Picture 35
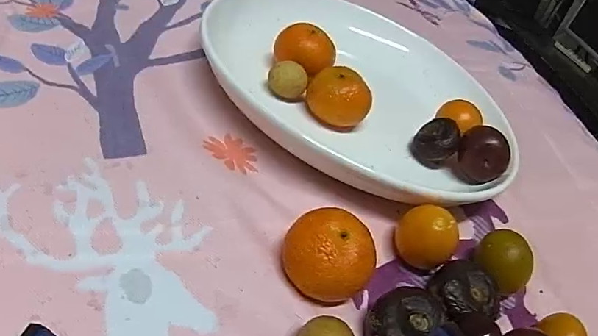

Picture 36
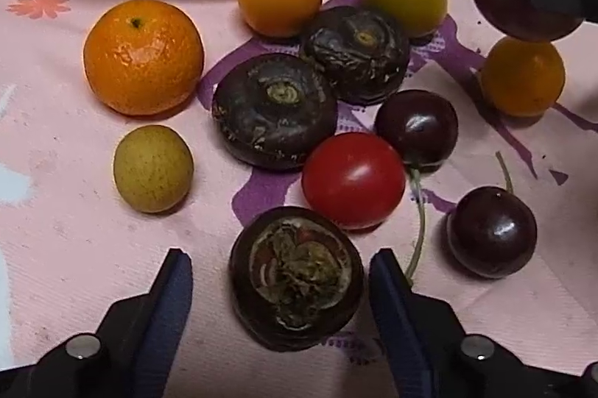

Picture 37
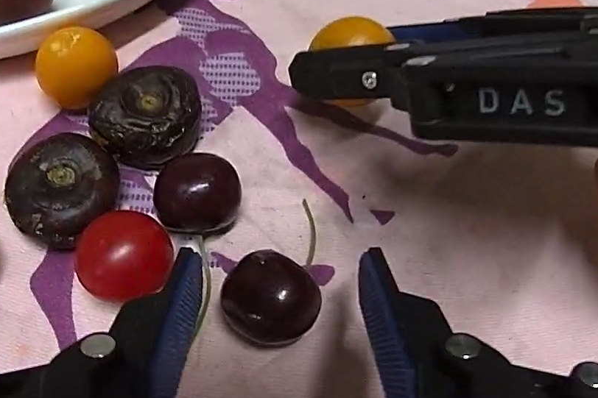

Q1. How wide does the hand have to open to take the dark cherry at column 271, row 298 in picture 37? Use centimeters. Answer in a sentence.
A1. Width-wise, the dark cherry at column 271, row 298 in picture 37 comes in at 2.9cm.

